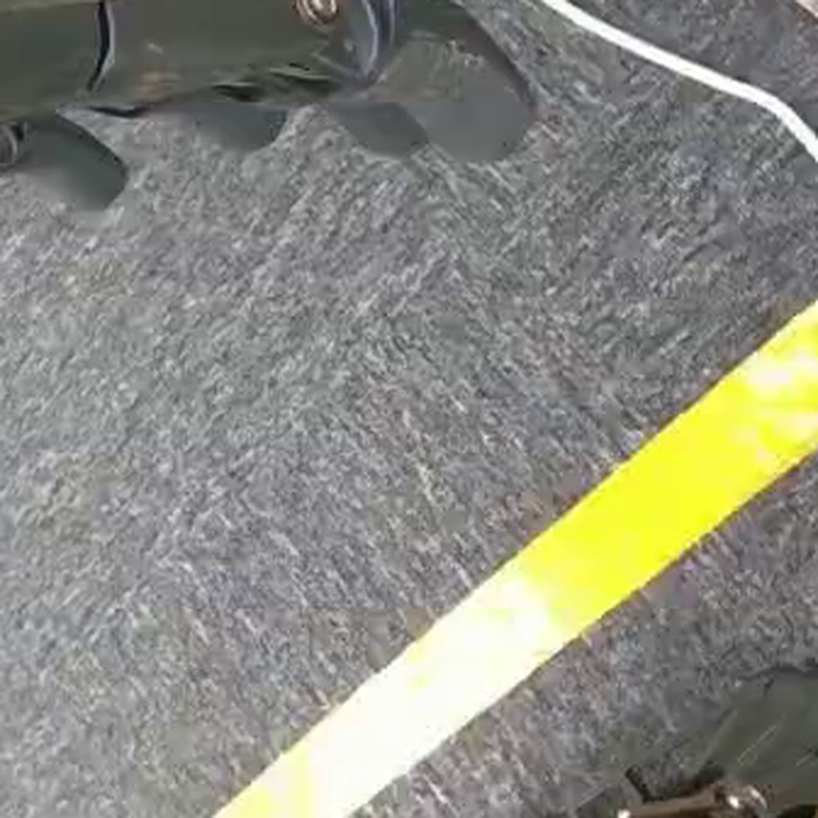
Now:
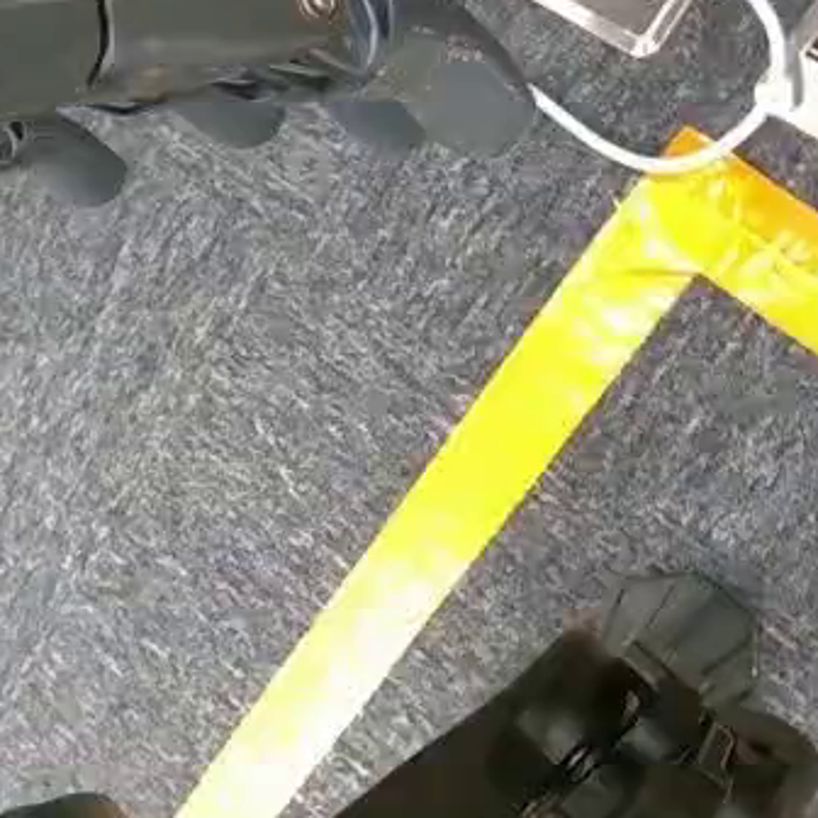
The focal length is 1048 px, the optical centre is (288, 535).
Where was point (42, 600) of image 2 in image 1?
[141, 549]
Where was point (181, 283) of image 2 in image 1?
[353, 251]
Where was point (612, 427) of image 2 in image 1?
[798, 502]
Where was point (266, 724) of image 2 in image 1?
[348, 726]
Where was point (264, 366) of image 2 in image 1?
[424, 357]
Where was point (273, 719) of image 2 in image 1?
[357, 722]
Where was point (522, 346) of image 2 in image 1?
[715, 393]
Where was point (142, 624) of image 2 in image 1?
[240, 595]
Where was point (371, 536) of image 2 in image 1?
[503, 559]
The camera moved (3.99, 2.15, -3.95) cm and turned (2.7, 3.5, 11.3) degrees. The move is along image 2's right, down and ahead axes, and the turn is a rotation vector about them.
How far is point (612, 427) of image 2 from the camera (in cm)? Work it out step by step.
In image 1: (798, 502)
Lens distortion: small
With the camera's turn undone = (798, 502) rotated by (-2.7, -3.5, -11.3) degrees = (709, 461)
Parallax in x = 709 − 612 = 97 px
Pixels from centre = 709 − 288 = 421 px
Depth = (focal length × move right − pixels from centre × move ahead) ÷ parallax = (1048 × 3.99 − 421 × (-3.95)) ÷ 97 = (4181.52 − (-1662.95)) ÷ 97 = 5844.47 ÷ 97 = 60.3 cm
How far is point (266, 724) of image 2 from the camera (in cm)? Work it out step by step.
In image 1: (348, 726)
Lens distortion: small
With the camera's turn undone = (348, 726) rotated by (-2.7, -3.5, -11.3) degrees = (326, 767)
Parallax in x = 326 − 266 = 60 px
Pixels from centre = 326 − 288 = 38 px
Depth = (focal length × move right − pixels from centre × move ahead) ÷ parallax = (1048 × 3.99 − 38 × (-3.95)) ÷ 60 = (4181.52 − (-150.1)) ÷ 60 = 4331.62 ÷ 60 = 72.2 cm
